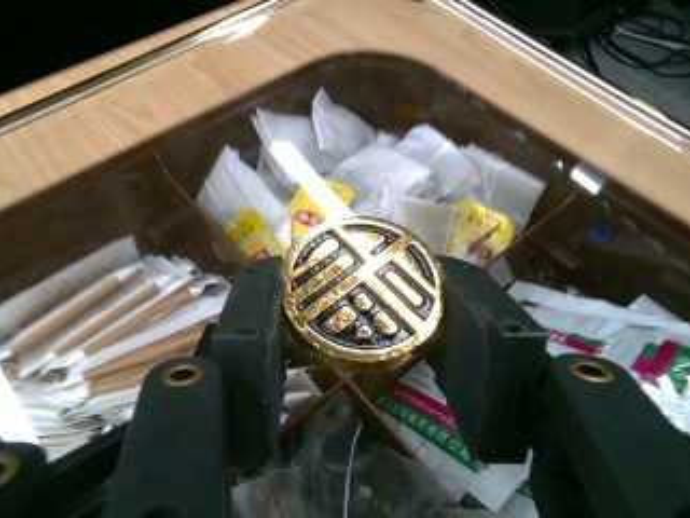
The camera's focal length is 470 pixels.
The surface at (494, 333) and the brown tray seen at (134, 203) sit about 6.6 in from each other.
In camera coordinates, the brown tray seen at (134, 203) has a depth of 7.6 in.
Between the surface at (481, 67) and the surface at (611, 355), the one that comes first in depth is the surface at (611, 355).
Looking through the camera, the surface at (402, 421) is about 5.9 in away.
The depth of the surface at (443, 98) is 8.8 in.
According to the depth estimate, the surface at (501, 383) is 2.9 in from the camera.
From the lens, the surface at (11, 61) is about 34.8 in away.
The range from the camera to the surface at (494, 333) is 2.9 in.
